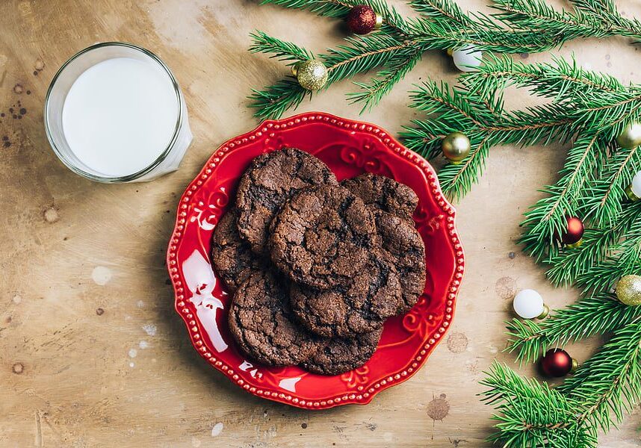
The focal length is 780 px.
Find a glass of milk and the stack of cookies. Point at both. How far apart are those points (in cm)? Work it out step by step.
Glass of milk: pixel (117, 115), depth ≈ 52.3 cm
Stack of cookies: pixel (317, 262), depth ≈ 52.9 cm
Gap in the image plane ≈ 16.7 cm
Depth gap = 52.9 - 52.3 = 0.6 cm
Total distance = √(gap in the image plane² + depth gap²) = √(16.7² + 0.6²) = 16.7 cm
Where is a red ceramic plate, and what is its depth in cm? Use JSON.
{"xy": [344, 163], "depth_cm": 56.1}
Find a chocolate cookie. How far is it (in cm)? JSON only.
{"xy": [350, 301], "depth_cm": 53.2}
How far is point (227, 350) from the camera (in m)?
0.55
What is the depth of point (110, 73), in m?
0.53
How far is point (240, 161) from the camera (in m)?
0.55
